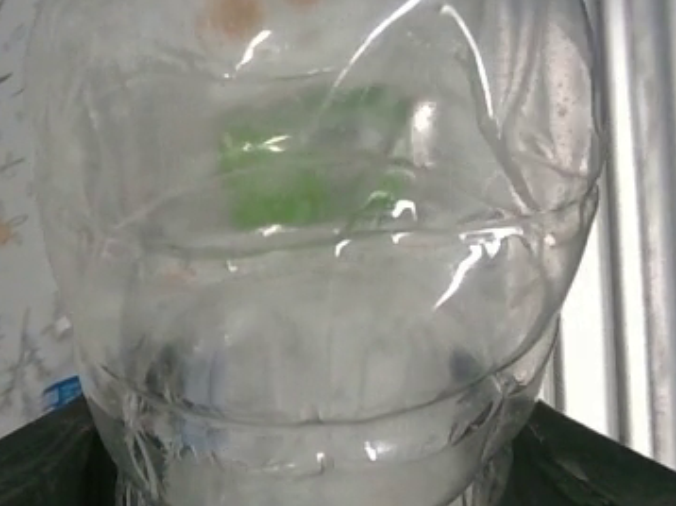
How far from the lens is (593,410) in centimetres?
35.2

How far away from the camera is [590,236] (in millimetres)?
360

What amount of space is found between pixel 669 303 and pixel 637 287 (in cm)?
1.7

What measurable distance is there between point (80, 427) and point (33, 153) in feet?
0.994

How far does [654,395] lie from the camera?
1.156 ft

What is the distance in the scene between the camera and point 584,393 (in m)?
0.353

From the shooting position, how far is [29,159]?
368 millimetres

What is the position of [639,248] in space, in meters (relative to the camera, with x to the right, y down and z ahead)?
(0.144, -0.002, 0.359)

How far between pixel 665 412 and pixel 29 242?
0.319 metres

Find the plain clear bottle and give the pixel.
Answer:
[316, 250]

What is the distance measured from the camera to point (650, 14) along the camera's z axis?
371 millimetres

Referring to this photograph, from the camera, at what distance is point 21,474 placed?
3.30 inches

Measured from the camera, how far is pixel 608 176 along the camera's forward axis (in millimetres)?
363

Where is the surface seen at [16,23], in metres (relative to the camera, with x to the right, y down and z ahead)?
(-0.166, -0.118, 0.376)
